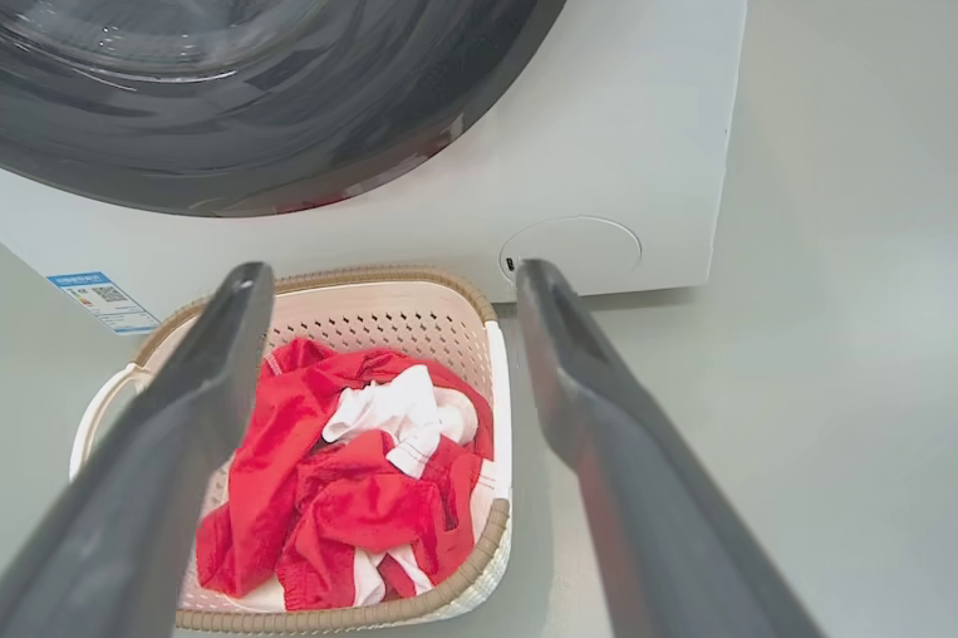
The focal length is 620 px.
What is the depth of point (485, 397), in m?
0.481
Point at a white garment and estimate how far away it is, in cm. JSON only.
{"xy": [413, 410], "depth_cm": 46.2}
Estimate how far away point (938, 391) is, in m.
0.452
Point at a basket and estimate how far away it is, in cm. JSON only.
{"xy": [413, 309], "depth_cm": 47.8}
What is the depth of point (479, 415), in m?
0.477
